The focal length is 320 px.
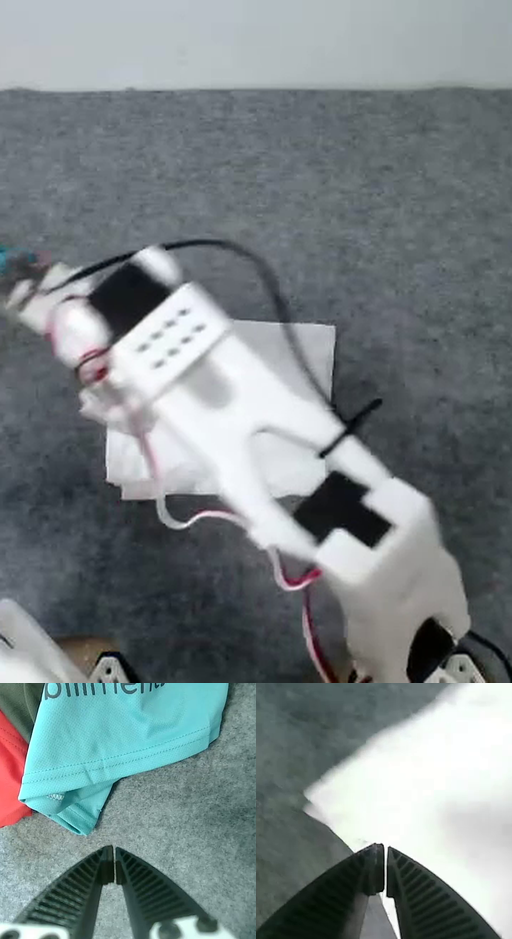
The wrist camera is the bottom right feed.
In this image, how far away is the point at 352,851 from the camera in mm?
215

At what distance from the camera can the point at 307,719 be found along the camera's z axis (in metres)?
0.18

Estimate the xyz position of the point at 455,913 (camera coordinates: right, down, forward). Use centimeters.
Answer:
(2.1, 3.0, 9.4)

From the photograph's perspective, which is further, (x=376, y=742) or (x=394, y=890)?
(x=376, y=742)

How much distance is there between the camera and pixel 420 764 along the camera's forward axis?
18.8cm

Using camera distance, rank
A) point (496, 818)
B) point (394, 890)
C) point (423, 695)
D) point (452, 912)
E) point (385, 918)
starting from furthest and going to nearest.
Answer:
point (385, 918)
point (496, 818)
point (423, 695)
point (394, 890)
point (452, 912)

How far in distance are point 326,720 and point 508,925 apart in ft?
0.63

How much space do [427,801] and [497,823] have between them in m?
0.05

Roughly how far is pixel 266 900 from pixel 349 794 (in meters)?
0.10

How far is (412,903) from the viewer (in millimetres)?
99

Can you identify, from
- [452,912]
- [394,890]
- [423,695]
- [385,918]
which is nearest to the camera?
[452,912]

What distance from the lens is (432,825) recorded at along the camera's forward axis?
0.20 metres

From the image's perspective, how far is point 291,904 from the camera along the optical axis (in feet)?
0.32

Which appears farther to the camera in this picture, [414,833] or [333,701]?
[414,833]

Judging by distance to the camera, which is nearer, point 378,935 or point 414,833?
point 414,833

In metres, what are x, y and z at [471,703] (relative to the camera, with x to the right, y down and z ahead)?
(0.048, -0.059, 0.172)

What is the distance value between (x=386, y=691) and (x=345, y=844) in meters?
0.10

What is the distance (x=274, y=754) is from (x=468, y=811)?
122mm

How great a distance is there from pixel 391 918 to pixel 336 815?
0.290 feet

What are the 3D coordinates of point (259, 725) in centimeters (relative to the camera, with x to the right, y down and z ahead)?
(-7.0, -4.8, 18.5)

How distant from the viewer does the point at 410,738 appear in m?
0.18

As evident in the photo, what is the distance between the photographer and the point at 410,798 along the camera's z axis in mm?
197

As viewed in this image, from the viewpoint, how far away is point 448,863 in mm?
214
